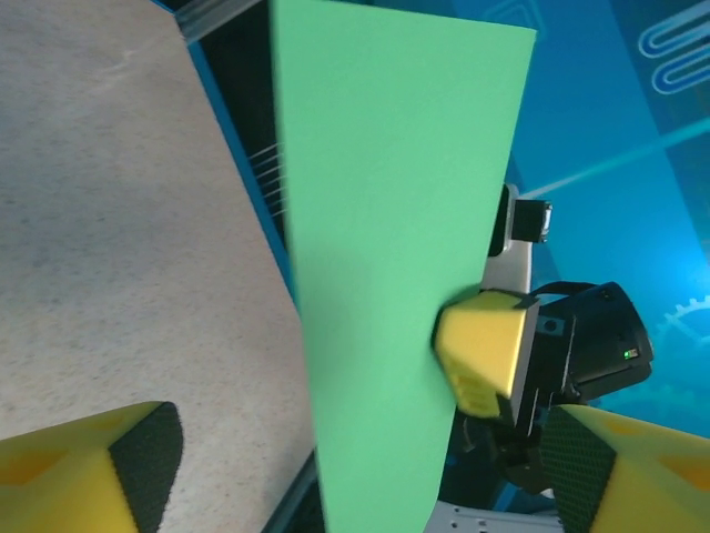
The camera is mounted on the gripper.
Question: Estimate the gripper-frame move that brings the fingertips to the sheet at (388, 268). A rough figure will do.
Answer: 8 millimetres right, then 16 millimetres up, then 42 millimetres forward

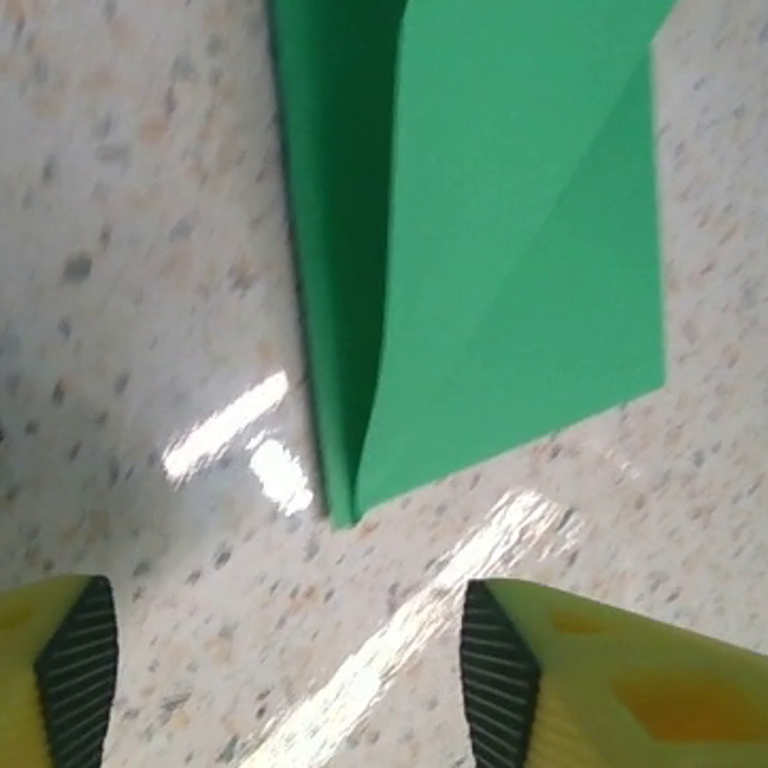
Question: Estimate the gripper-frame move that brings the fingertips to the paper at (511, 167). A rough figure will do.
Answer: 33 millimetres right, then 36 millimetres up, then 55 millimetres forward

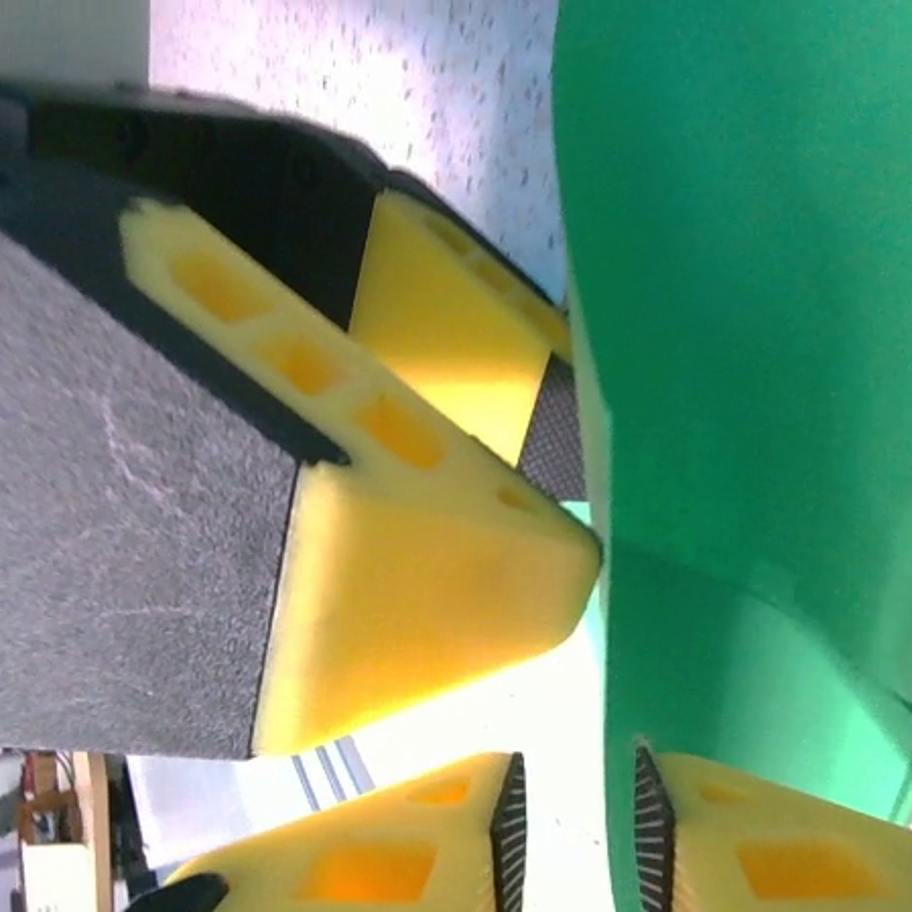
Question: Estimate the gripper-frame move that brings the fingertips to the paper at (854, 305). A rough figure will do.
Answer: 35 millimetres right, then 49 millimetres up, then 36 millimetres forward

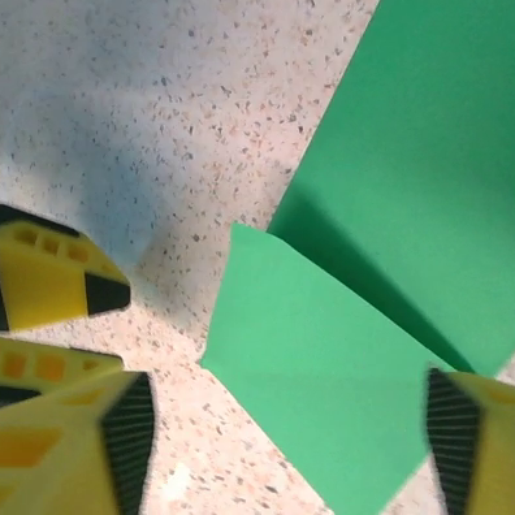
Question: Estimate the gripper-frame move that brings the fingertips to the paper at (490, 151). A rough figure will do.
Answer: 60 millimetres right, then 21 millimetres up, then 75 millimetres forward

